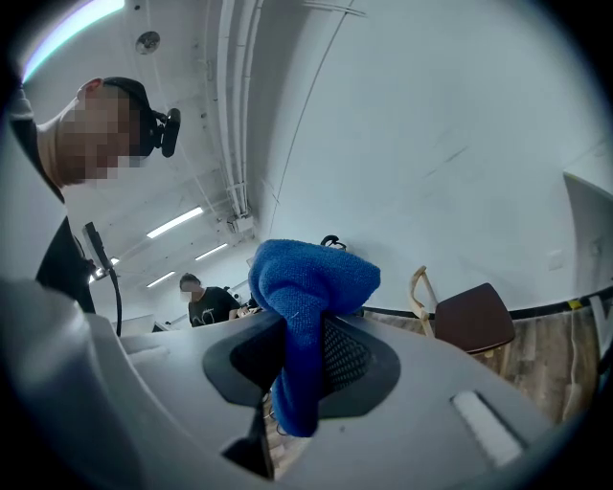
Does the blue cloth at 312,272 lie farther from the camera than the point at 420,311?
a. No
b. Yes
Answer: a. No
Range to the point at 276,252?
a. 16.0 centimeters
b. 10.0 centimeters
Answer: b. 10.0 centimeters
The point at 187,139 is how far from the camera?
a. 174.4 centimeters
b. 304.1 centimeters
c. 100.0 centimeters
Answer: a. 174.4 centimeters
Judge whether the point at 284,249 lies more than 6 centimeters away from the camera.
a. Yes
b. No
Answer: a. Yes
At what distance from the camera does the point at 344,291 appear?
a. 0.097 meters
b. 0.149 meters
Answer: a. 0.097 meters
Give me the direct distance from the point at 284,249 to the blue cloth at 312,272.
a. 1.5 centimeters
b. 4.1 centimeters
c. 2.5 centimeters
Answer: c. 2.5 centimeters
